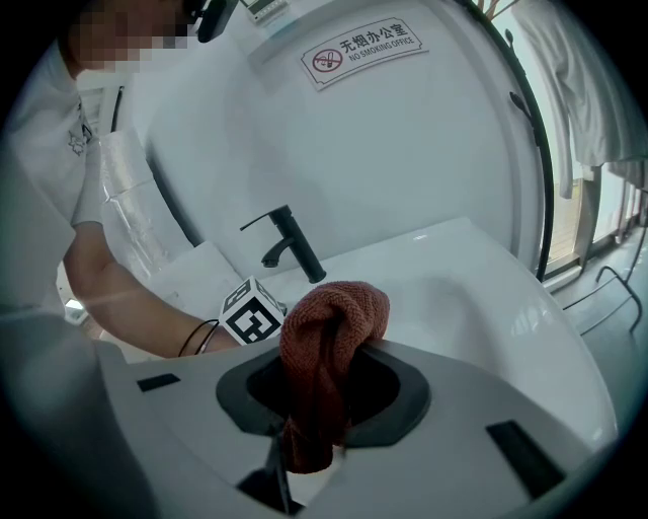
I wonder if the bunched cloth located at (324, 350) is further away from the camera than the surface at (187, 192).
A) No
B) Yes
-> A
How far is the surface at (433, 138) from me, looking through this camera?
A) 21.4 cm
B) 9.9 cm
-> A
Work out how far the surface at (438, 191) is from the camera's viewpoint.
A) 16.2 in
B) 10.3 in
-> B
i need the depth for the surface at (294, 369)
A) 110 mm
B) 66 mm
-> B
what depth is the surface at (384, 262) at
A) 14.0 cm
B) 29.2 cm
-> B
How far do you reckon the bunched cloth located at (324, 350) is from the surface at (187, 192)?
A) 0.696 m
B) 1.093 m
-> A
